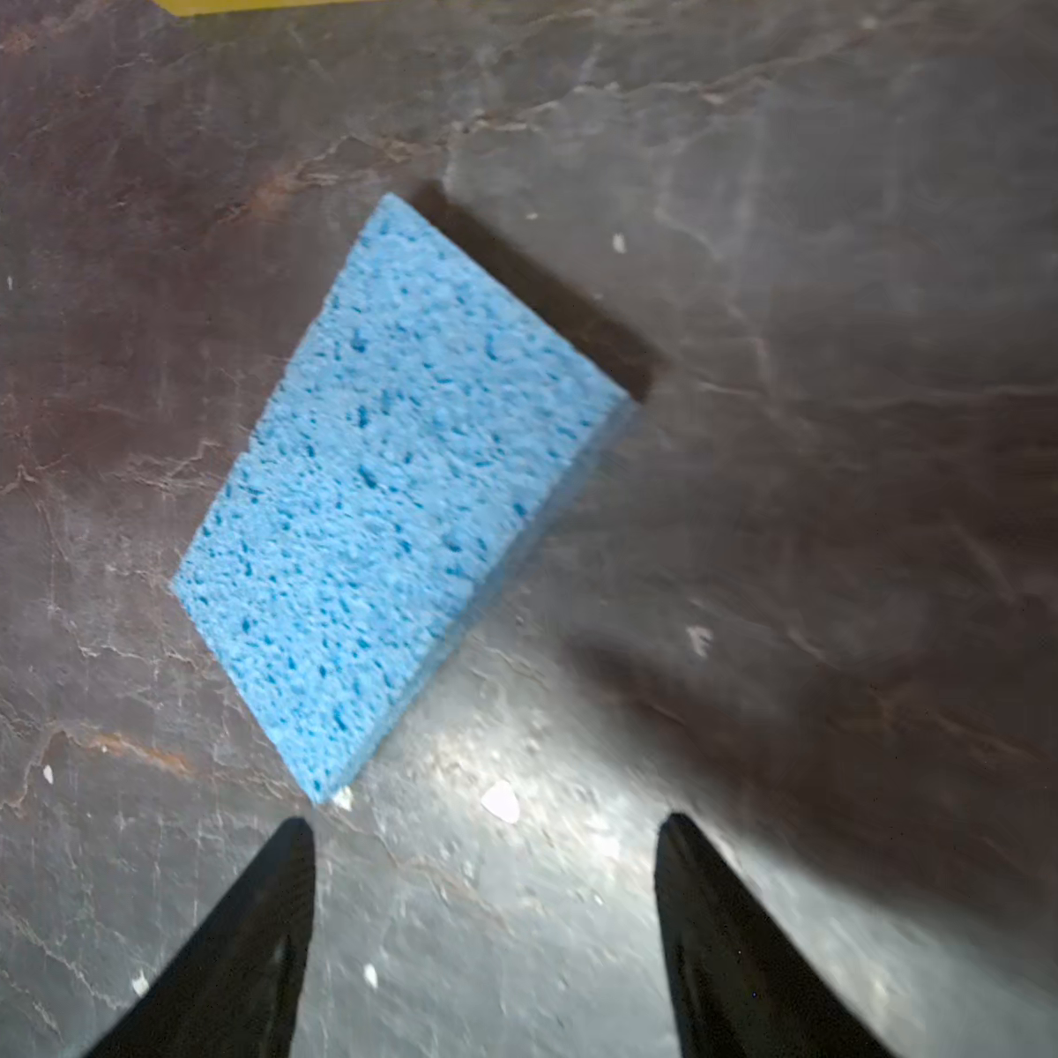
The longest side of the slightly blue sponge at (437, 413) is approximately 11.7 centimeters.
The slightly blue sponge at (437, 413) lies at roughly 13.3 centimeters from the camera.
